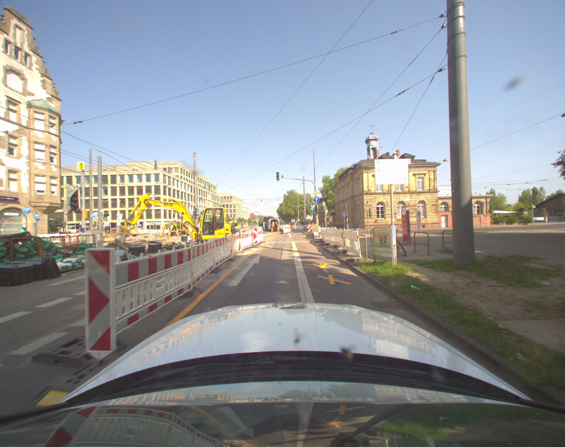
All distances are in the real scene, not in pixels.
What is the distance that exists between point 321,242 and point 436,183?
1199 inches

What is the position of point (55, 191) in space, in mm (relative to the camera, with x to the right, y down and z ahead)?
(-27396, -3557, 25115)

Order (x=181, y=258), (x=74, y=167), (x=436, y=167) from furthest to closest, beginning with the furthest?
(x=436, y=167), (x=74, y=167), (x=181, y=258)

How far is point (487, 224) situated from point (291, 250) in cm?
3977

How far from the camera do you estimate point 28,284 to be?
539cm

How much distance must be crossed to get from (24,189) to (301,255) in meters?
32.0

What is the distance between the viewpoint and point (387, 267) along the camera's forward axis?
5.87 m

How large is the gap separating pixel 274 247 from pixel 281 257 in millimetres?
4198

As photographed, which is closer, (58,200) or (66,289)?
(66,289)

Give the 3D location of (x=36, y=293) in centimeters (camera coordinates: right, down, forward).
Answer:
(-554, 156, 469)

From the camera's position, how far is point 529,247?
8.43 m

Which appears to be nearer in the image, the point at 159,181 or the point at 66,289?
the point at 66,289

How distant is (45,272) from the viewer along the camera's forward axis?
19.9 feet

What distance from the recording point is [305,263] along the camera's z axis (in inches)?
314

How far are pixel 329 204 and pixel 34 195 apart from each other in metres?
64.8

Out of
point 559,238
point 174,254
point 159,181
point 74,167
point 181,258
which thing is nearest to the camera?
point 174,254

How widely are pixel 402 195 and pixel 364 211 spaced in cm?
660

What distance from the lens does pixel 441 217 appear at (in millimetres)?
34488

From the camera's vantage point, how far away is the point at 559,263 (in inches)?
223

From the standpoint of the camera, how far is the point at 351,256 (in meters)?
7.82

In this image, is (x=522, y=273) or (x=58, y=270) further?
(x=58, y=270)

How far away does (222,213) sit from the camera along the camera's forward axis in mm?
13042

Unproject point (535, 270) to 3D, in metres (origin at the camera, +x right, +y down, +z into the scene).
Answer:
(5.84, 1.12, 4.95)
